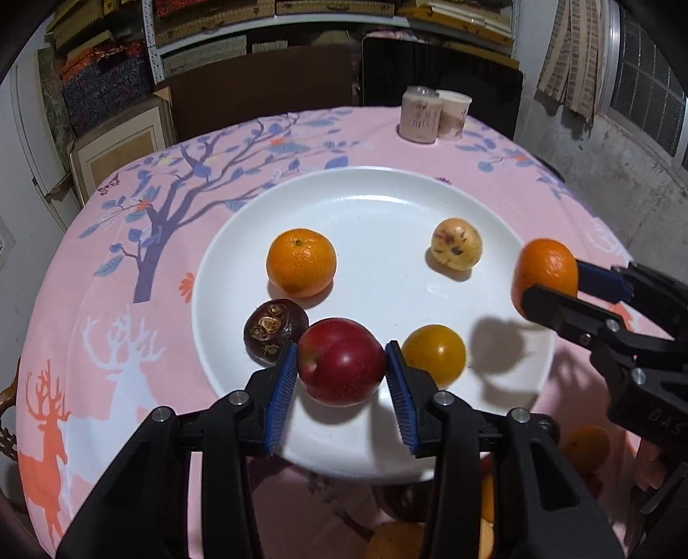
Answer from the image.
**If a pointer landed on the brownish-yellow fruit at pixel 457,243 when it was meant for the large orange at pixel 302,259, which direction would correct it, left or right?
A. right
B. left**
B

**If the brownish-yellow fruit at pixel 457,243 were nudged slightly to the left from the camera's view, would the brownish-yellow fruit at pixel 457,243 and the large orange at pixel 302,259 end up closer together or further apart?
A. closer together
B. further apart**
A

